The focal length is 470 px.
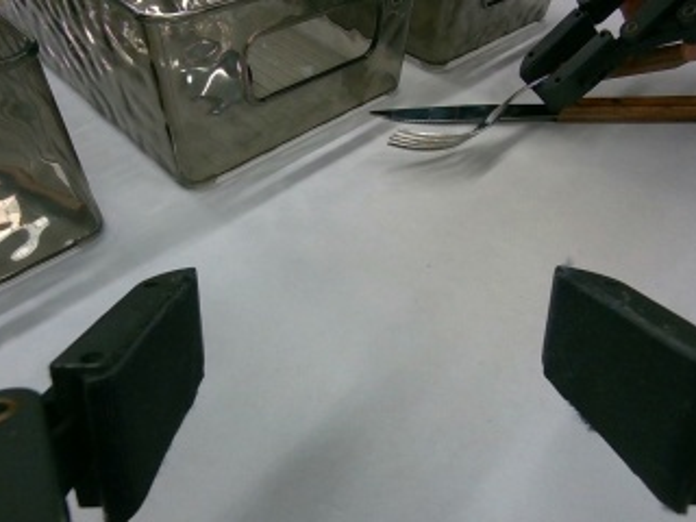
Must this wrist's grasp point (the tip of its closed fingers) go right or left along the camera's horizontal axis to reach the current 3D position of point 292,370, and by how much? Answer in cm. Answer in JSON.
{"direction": "left", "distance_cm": 2.6}

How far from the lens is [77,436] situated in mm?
64

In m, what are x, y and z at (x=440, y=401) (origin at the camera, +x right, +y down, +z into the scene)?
(0.030, 0.046, 0.157)

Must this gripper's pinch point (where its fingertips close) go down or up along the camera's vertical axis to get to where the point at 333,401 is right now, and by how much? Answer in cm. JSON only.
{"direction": "down", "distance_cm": 3.8}

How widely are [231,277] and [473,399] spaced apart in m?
0.099

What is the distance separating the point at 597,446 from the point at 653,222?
0.412 feet

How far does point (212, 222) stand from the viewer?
20.2cm

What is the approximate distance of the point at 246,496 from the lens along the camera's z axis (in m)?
0.132

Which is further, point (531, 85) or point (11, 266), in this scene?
point (531, 85)

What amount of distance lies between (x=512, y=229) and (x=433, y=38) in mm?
148

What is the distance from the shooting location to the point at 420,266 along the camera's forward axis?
196 mm

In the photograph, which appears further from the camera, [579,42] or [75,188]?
[579,42]

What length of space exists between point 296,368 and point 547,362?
0.086m

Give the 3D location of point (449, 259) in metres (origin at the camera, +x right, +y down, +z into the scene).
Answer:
(0.042, 0.000, 0.199)

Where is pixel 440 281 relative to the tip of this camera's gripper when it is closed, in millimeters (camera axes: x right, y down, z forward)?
(30, 1, 77)

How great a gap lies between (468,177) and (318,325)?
0.116 m

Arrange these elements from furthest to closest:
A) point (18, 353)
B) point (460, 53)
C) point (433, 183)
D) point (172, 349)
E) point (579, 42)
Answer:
1. point (460, 53)
2. point (579, 42)
3. point (433, 183)
4. point (18, 353)
5. point (172, 349)

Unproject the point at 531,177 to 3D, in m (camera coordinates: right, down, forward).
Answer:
(0.093, -0.042, 0.242)

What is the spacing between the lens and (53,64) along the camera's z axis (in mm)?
263

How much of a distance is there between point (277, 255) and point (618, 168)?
0.618ft

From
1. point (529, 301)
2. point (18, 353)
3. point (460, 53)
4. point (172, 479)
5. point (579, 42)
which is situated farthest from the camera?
point (460, 53)

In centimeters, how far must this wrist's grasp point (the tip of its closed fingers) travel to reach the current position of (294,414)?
6.0

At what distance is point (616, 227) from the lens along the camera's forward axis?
0.221 m

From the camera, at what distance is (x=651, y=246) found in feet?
0.701

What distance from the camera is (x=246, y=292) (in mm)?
180

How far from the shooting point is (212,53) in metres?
0.175

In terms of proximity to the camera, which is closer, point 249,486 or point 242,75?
point 249,486
